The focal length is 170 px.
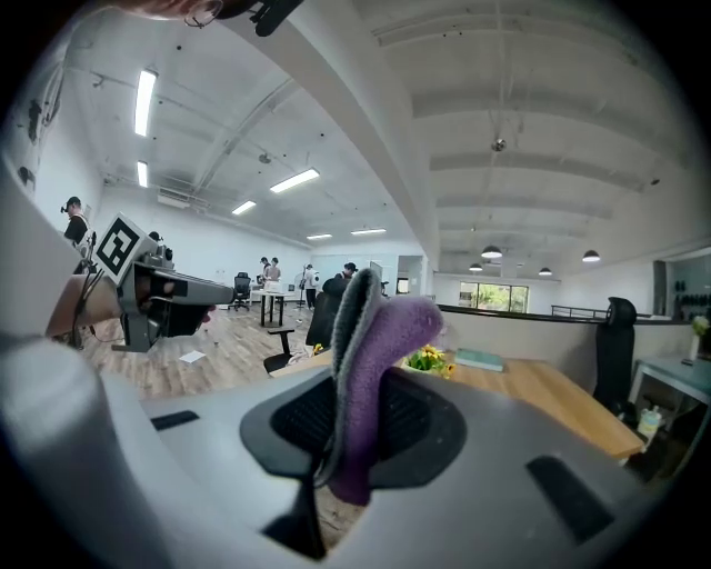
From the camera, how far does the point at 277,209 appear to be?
517.7 cm

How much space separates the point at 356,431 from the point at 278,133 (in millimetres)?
3796

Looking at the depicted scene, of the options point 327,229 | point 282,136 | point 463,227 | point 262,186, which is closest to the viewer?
point 282,136

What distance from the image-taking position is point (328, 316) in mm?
1445

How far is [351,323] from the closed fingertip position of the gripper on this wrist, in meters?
0.04

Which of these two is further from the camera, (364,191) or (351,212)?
(351,212)

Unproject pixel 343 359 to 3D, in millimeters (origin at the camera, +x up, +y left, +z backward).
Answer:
(-39, 6, -77)

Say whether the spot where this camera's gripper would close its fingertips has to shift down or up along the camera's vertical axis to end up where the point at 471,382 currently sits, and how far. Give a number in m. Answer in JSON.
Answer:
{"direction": "down", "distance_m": 0.354}

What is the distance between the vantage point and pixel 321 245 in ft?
21.89

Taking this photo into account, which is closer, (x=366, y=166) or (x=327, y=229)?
(x=366, y=166)

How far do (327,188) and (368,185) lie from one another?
1107 millimetres

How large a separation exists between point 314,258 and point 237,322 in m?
3.93

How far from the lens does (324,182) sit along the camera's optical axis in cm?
385.6

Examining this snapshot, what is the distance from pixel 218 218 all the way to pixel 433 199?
638.5 cm

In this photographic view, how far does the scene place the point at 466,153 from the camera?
2348 millimetres

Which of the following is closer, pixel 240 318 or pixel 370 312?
pixel 370 312

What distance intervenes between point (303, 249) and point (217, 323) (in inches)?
171.76

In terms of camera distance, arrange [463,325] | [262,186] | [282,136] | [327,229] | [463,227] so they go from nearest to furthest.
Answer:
1. [463,325]
2. [282,136]
3. [262,186]
4. [463,227]
5. [327,229]

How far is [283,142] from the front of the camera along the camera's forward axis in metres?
2.52

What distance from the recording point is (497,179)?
2.61m

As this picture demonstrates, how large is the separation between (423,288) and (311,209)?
14.969 feet

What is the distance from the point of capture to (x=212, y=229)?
13.646ft

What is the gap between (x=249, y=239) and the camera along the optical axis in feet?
17.02

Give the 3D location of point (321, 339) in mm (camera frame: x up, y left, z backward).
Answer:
(-512, 292, -1386)

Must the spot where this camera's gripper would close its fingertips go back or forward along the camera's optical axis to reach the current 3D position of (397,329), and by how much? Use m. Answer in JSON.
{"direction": "back", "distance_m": 0.023}

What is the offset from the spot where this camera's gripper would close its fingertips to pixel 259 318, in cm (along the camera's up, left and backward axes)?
(-93.2, 247.8, -382.3)

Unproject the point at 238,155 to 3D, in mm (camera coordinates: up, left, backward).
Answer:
(2670, 2489, -2617)
